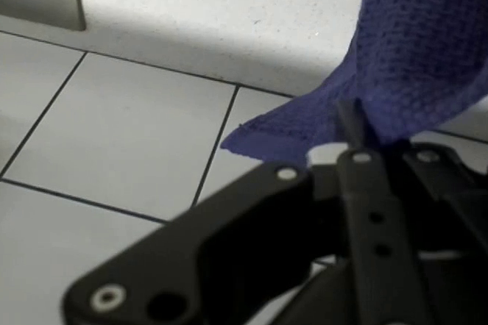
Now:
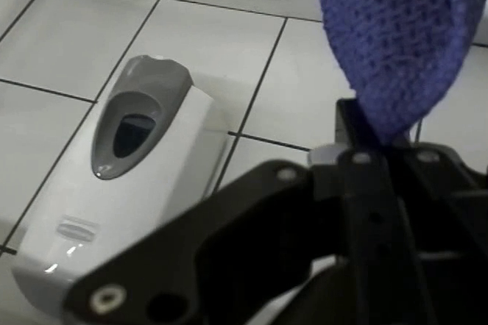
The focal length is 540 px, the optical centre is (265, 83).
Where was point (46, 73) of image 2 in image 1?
out of view
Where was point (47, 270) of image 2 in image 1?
out of view
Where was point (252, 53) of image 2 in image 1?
[37, 89]
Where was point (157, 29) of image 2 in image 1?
out of view
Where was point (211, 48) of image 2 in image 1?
out of view
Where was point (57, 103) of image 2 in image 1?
out of view
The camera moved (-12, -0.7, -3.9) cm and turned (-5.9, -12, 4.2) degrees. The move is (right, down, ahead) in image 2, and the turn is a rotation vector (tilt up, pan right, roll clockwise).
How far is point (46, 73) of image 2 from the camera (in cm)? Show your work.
In image 1: out of view, so can't triangulate
Depth by eye ≈ 75.5 cm
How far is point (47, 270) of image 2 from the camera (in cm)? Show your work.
In image 1: out of view, so can't triangulate
Depth by eye ≈ 50.1 cm
